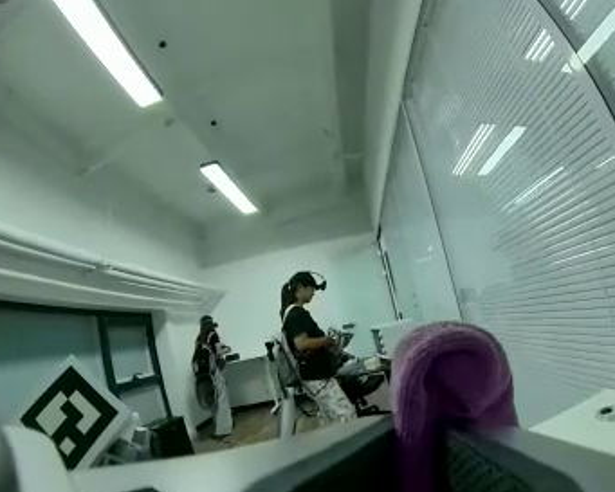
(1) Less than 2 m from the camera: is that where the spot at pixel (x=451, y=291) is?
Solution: yes
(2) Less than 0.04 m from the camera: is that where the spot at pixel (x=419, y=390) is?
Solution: no
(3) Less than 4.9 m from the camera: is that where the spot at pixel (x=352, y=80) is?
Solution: yes
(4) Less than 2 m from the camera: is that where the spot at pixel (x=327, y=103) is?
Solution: no
